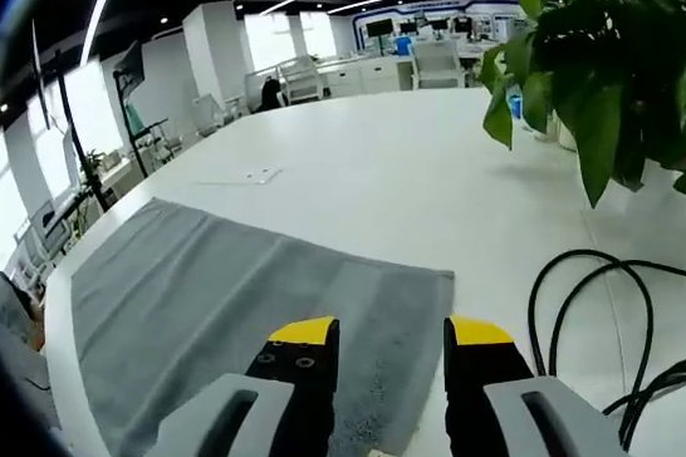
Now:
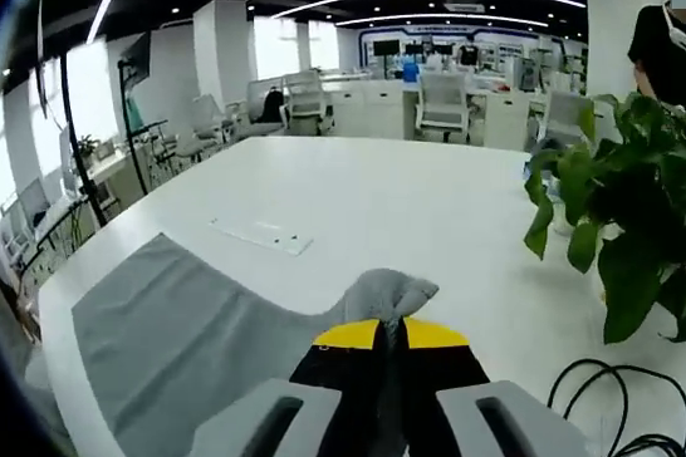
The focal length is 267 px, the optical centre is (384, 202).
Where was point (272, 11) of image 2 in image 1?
[261, 8]
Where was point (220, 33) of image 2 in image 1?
[212, 35]
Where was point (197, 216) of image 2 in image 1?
[187, 178]
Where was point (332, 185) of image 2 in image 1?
[309, 131]
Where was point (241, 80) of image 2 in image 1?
[238, 76]
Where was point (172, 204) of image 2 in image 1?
[167, 176]
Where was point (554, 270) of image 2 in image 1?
[534, 166]
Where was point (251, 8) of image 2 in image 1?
[240, 7]
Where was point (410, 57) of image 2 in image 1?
[405, 35]
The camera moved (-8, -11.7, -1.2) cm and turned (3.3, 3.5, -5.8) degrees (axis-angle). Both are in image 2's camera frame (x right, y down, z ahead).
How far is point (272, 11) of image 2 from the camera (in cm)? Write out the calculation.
Match in image 1: (261, 8)
Lens distortion: too large to triangulate
Depth ≈ 437.7 cm
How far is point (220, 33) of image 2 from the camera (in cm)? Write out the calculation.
Match in image 1: (212, 35)
Lens distortion: too large to triangulate
Depth ≈ 299.0 cm
